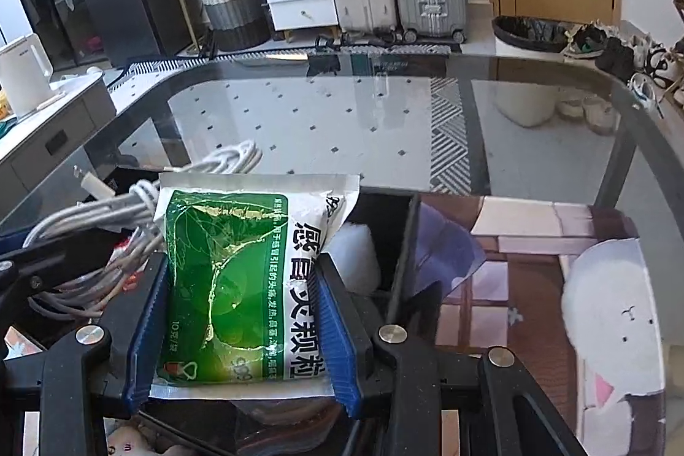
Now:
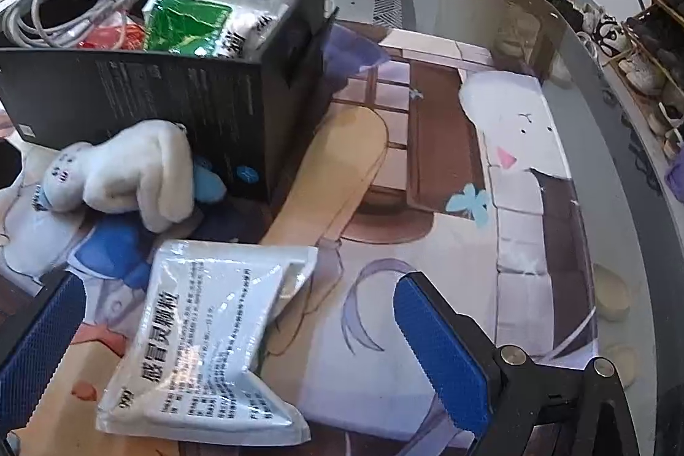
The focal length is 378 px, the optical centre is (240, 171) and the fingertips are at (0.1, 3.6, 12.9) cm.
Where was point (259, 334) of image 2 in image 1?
out of view
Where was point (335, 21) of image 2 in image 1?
[420, 203]
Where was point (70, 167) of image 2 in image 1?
out of view
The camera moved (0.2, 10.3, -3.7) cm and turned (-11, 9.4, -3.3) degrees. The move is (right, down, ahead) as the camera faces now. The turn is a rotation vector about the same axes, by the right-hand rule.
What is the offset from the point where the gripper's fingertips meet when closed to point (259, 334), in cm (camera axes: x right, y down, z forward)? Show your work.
In image 1: out of view, so can't triangulate
Depth ≈ 11.7 cm
Right of the camera ≈ 0.6 cm
Down from the camera ≈ 5.4 cm
From the fingertips = (right, down, depth) - fingertips = (0.6, 5.4, 11.7) - (0.1, 3.6, 12.9) = (0.5, 1.8, -1.2) cm
Between the fingers? maybe
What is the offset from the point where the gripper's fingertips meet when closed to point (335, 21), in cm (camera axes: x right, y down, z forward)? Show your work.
In image 1: (420, 203)
Lens distortion: too large to triangulate
Depth ≈ 29.5 cm
Right of the camera ≈ 8.1 cm
Down from the camera ≈ -12.7 cm
From the fingertips = (right, down, depth) - fingertips = (8.1, -12.7, 29.5) - (0.1, 3.6, 12.9) = (8.0, -16.3, 16.6) cm
Between the fingers? no
